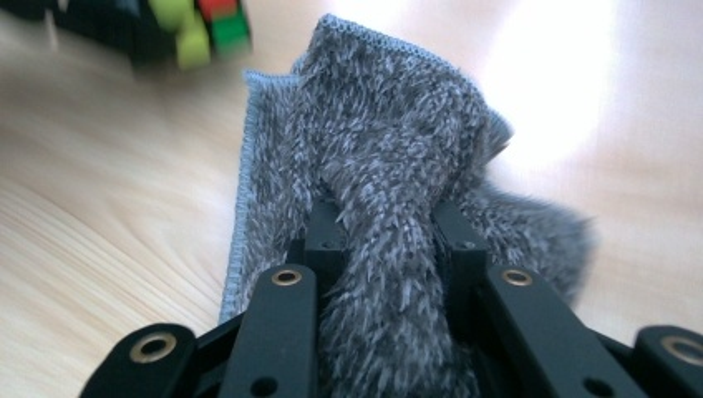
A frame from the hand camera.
The photo places point (126, 272) at a depth of 13.3 centimetres.
Point (546, 72) sits 20.9 centimetres from the camera.
Measured from the camera, the farther of point (586, 282) and point (528, 141) is point (528, 141).
Seen from the camera, point (484, 204) lies at a depth of 11.8 centimetres.
Point (133, 92) appears at a camera distance of 19.6 centimetres.
